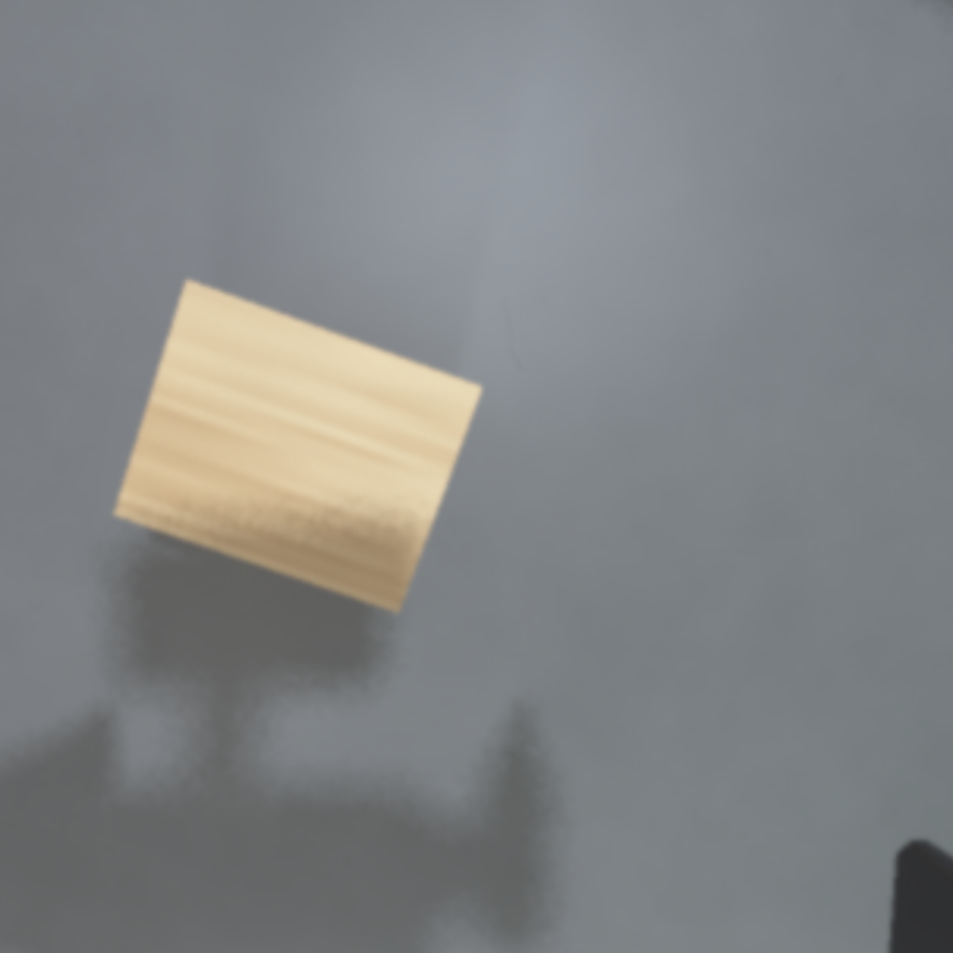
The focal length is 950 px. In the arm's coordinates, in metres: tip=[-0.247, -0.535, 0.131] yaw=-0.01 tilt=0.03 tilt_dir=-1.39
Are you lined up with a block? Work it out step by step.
Block: pixel (294, 448)
Where the gripper would land: (392, 561)
Error right in the picture ~ -0.018 m
Error up in the picture ~ 0.038 m
Picture right, in the arm's axes = (cos(yaw), sin(yaw)) = (cos(-0.01), sin(-0.01)) = (1.000, -0.010)
Picture up, in the arm's axes = (-sin(yaw), cos(yaw)) = (0.010, 1.000)
Move = error right * picture right + error up * picture up = -0.018 * (1.000, -0.010) + 0.038 * (0.010, 1.000) = (-0.018, 0.038) m
Goal = tip + move = (-0.247, -0.535) + (-0.018, 0.038) = (-0.265, -0.497) m
Length of the move = sqrt((-0.018)**2 + 0.038**2) = 0.042 m
Lined up (within 0.02 m)? 0.042 >= 0.02, so no
